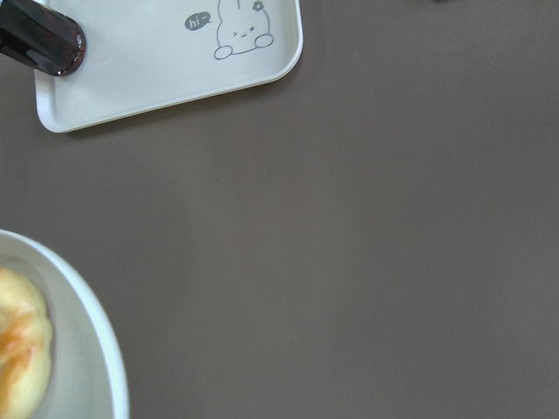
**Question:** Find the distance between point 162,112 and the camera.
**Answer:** ~40.0 centimeters

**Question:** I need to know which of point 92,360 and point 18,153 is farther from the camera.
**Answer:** point 18,153

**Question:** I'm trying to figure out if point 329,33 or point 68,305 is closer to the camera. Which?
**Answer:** point 68,305

